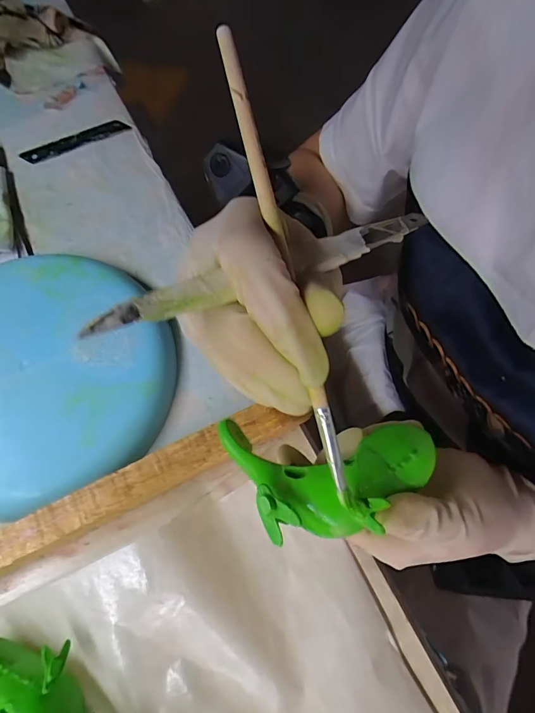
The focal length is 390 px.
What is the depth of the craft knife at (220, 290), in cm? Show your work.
Edges: (79, 333), (426, 221)
True size parallel to the image plane ≈ 13.6 cm
Apparent size = sqrt((426 - 79)^2 + (333 - 221)^2) = 365 px
Distance = focal length * true size / apparent size = 390 * 13.6 / 365 = 14.5 cm
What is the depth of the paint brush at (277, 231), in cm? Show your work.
Edges: (221, 24), (348, 505)
True size parallel to the image plane ≈ 17.0 cm
Apparent size = sqrt((348 - 221)^2 + (505 - 24)^2) = 497 px
Distance = focal length * true size / apparent size = 390 * 17.0 / 497 = 13.3 cm
